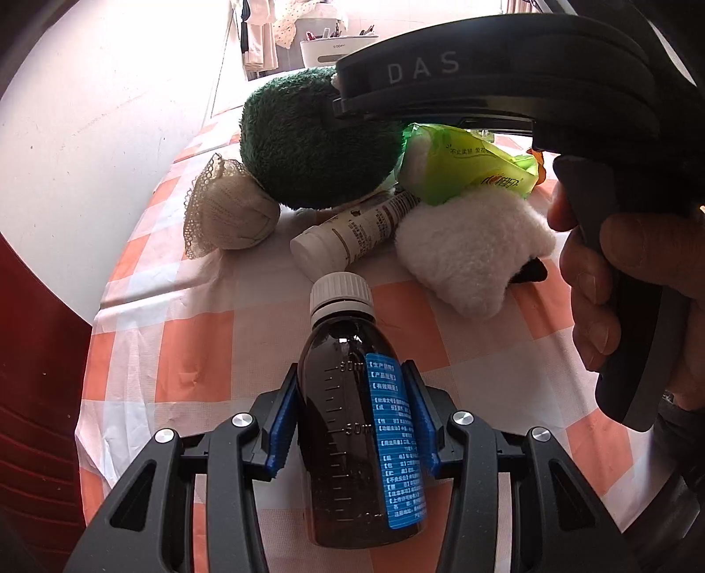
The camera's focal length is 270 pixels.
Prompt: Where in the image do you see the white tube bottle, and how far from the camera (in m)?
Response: [348, 238], 0.142 metres

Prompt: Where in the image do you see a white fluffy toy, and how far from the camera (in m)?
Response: [472, 251], 0.116 metres

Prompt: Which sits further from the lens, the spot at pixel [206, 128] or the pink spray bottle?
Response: I'd need a view that shows the pink spray bottle, and this one doesn't.

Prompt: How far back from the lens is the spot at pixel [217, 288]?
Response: 0.162 metres

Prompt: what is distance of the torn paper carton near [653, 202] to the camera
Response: I don't see a torn paper carton.

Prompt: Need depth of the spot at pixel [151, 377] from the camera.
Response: 0.128 metres

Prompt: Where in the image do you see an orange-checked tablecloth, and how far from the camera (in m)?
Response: [198, 344], 0.140 metres

